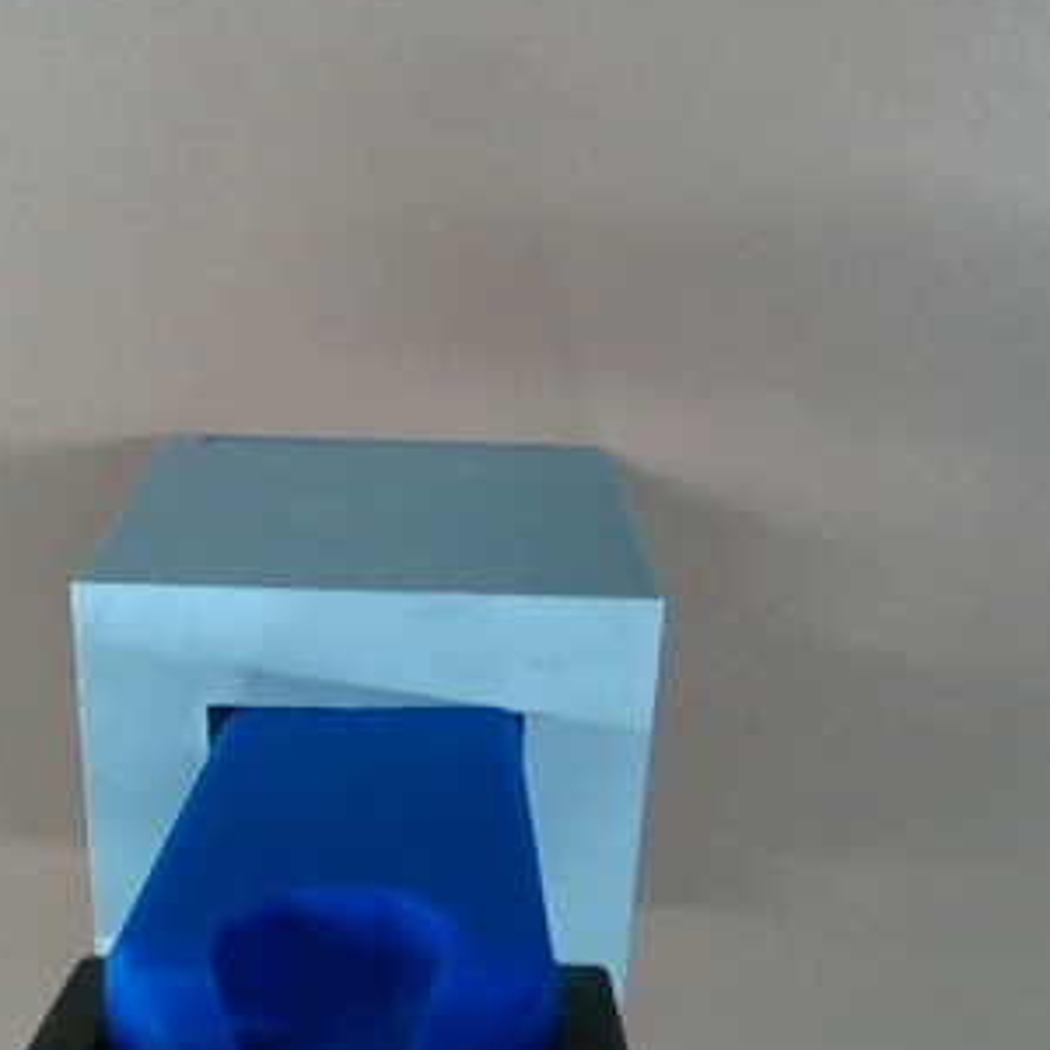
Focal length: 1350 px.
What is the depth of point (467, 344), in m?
0.269
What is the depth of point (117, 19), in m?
0.246
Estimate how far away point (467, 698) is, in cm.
20.9
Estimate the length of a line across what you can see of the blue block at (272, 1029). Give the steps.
Physical span ≈ 4.5 cm
Endpoints: (110, 1029), (551, 1029)
Span in pixels = 551 - 110 = 441 px
